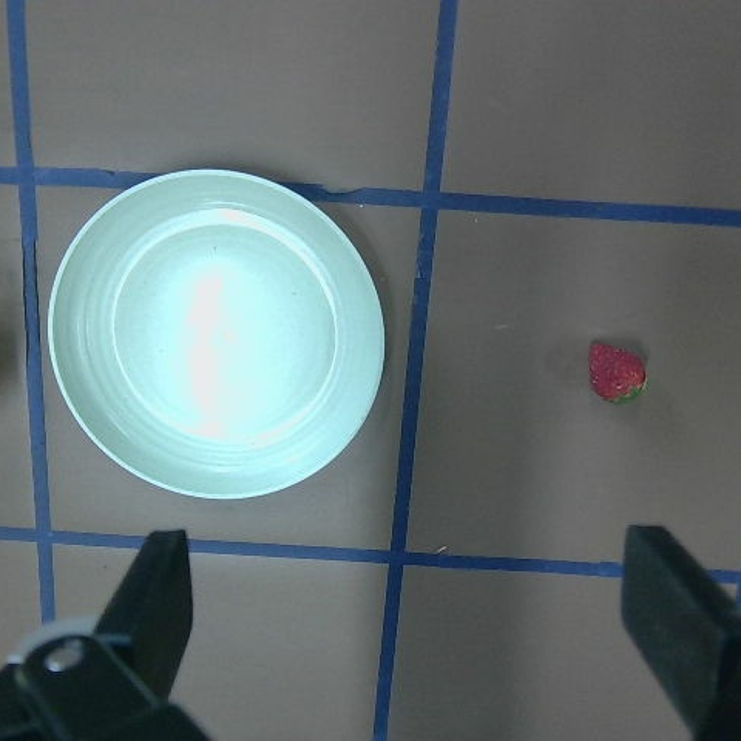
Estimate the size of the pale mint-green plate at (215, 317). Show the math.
True span ≈ 19.4 cm
Opposite edges: (48, 334), (383, 334)
Span in pixels = 383 − 48 = 335 px
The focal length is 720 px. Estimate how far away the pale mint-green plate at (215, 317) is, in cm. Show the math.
Distance = focal length × true span ÷ span in pixels = 720 × 19.4 ÷ 335 = 41.7 cm
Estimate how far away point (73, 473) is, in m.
0.47
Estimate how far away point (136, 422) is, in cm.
44.5
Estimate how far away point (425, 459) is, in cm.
46.6
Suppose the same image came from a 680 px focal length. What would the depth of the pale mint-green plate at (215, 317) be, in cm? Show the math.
Distance = focal length × true span ÷ span in pixels = 680 × 19.4 ÷ 335 = 39.4 cm
